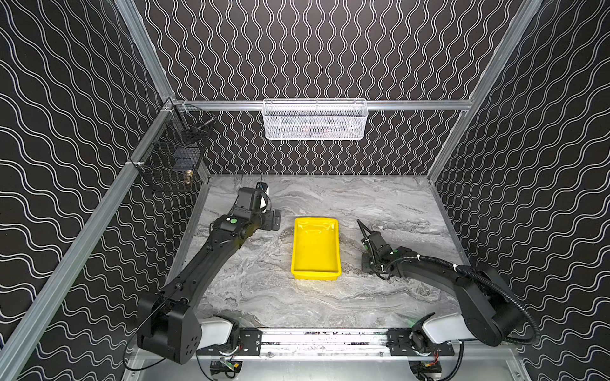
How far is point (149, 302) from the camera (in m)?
0.41
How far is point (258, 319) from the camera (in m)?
0.81
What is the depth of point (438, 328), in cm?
60.0
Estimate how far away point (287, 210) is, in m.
1.09
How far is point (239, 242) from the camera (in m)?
0.56
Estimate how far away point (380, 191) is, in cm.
117.1
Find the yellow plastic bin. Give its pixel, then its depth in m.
(316, 255), 0.930 m
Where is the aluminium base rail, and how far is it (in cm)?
(358, 342), 77.4 cm
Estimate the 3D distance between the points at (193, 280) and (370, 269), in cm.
58.5
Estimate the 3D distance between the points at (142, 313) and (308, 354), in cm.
53.2
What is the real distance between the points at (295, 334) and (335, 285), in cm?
21.4
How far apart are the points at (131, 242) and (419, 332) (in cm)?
90.3
